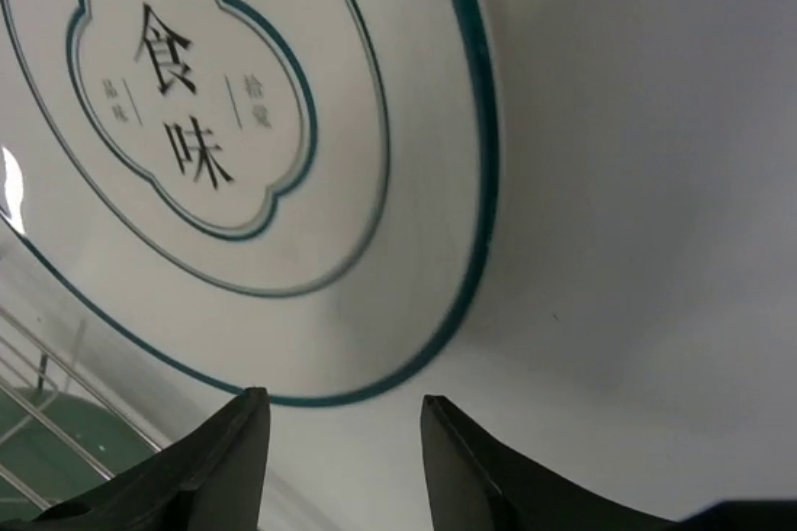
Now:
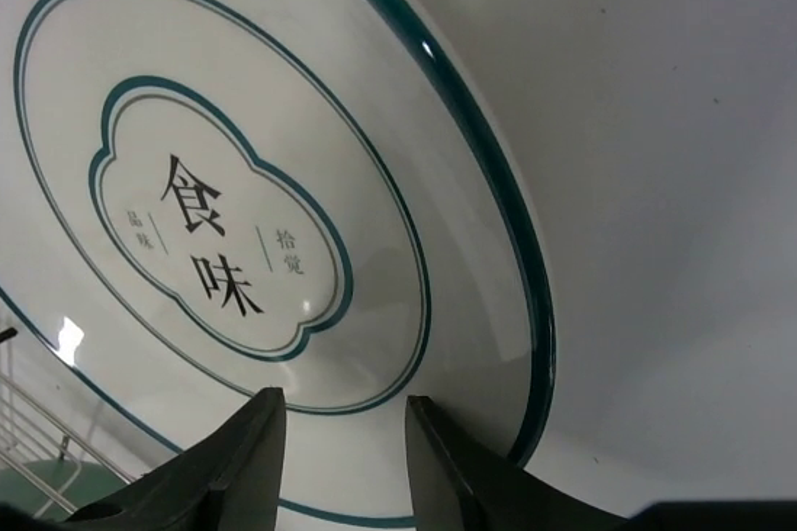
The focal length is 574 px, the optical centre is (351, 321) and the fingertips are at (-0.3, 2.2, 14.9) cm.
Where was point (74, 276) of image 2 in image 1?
[54, 169]
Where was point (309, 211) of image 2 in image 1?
[275, 49]
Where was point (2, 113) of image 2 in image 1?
out of view
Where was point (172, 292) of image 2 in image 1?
[146, 172]
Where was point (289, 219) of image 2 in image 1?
[256, 62]
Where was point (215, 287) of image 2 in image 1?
[188, 158]
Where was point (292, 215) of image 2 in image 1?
[259, 56]
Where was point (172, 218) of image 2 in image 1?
[145, 81]
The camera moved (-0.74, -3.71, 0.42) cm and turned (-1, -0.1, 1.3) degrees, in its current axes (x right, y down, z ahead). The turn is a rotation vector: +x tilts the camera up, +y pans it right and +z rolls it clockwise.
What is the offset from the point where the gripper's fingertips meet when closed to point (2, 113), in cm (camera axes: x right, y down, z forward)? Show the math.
Match in image 1: out of view, so can't triangulate
Estimated depth ≈ 16.3 cm
Right of the camera ≈ -10.1 cm
Down from the camera ≈ -6.0 cm
From the fingertips = (right, down, depth) - fingertips = (-10.1, -6.0, 16.3) - (-0.3, 2.2, 14.9) = (-9.8, -8.2, 1.4) cm
Between the fingers? no
